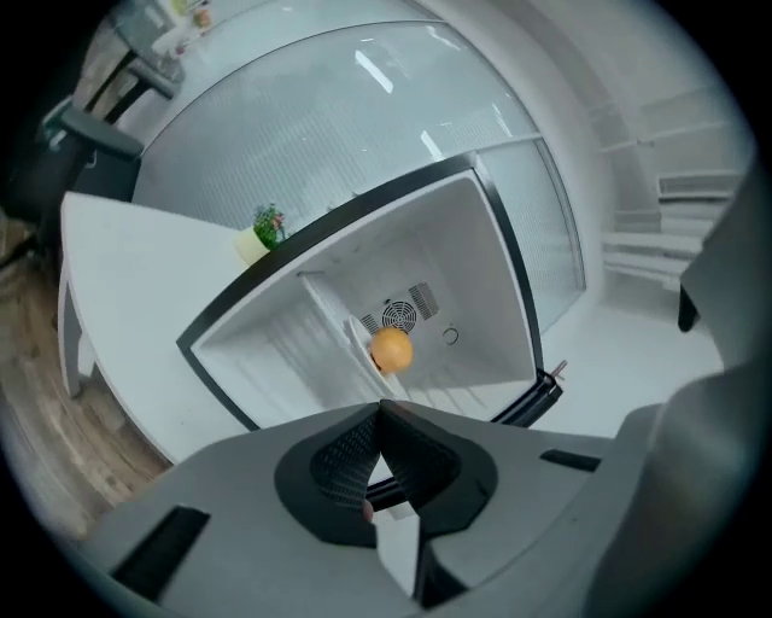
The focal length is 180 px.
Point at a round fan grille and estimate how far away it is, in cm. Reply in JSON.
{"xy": [401, 316], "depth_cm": 41.1}
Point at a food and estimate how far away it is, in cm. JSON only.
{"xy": [390, 344], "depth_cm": 25.6}
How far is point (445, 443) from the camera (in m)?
0.053
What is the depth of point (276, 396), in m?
0.256
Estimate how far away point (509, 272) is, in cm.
20.8
